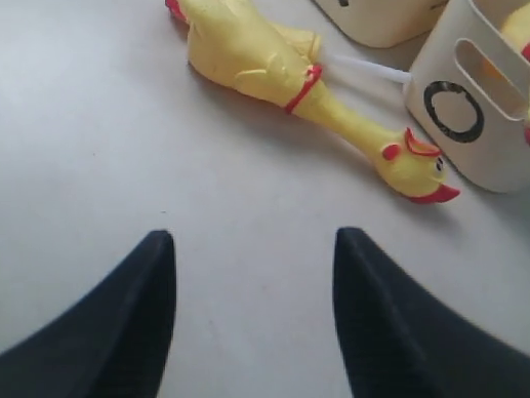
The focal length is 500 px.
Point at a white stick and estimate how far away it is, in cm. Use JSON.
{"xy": [378, 70], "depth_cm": 50.5}
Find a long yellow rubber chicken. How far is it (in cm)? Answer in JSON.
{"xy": [255, 56], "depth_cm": 43.4}
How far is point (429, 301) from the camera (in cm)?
8.5
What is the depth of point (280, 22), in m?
0.567
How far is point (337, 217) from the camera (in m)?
0.440
